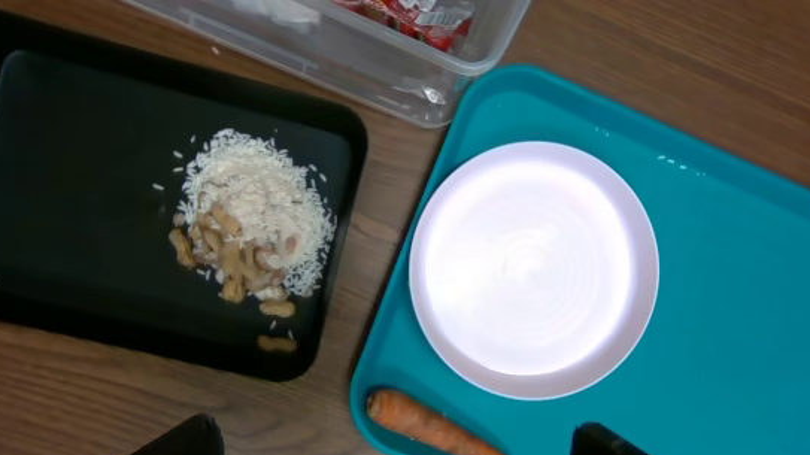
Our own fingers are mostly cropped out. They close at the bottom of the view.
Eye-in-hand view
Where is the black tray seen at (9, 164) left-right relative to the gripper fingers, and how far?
Left by 27.1 centimetres.
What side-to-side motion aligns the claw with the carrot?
Right by 2.9 centimetres.
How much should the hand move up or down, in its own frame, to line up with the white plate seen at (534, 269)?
Down by 9.0 centimetres.
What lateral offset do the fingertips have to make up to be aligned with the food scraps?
Left by 10.2 centimetres.
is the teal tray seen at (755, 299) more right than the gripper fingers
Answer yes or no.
Yes.
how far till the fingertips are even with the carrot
18.8 centimetres.
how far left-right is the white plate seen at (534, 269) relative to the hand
Right by 10.4 centimetres.
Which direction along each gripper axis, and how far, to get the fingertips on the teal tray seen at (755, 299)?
Right by 29.1 centimetres, down by 12.1 centimetres, forward by 27.1 centimetres.
